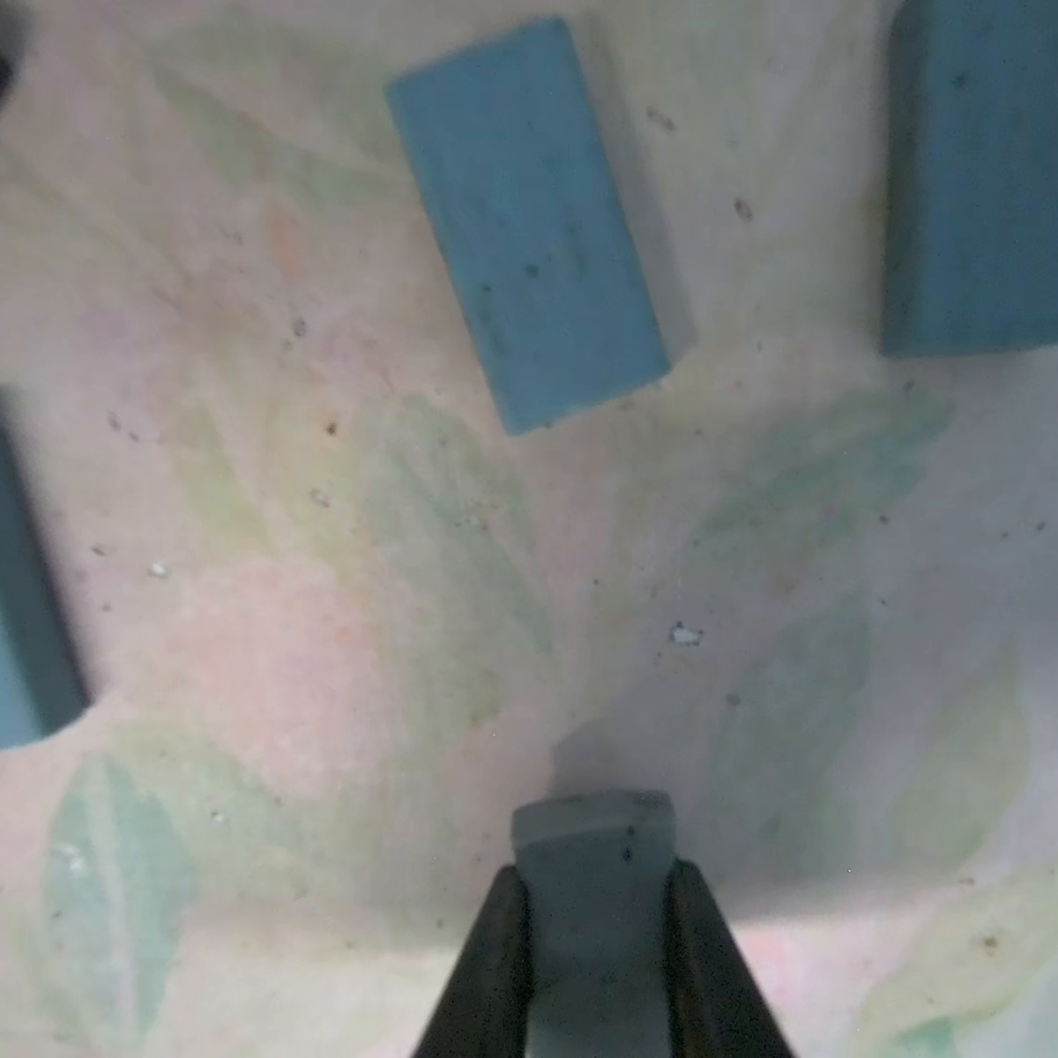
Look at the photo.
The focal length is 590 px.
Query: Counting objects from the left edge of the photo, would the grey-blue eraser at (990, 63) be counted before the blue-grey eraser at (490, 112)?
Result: No
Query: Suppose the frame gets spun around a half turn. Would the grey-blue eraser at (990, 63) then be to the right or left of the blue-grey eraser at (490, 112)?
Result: Left
